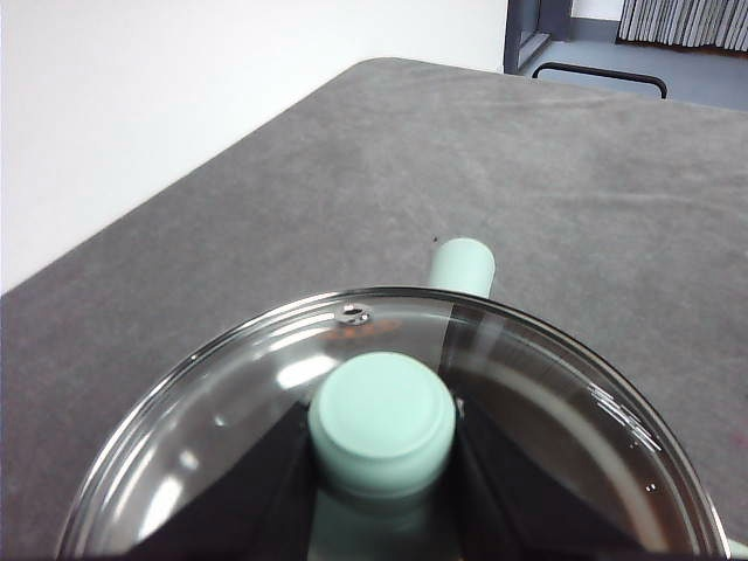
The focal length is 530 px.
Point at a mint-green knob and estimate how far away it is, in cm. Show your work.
Location: (382, 409)
Edges: (381, 352), (381, 498)
Size in the image = 498 − 352 = 146 px
Physical size ≈ 3.1 cm
Distance = focal length × physical size ÷ size in the image = 530 × 3.1 ÷ 146 = 11.3 cm
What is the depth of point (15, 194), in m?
0.432
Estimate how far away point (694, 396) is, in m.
0.337
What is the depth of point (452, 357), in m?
0.185
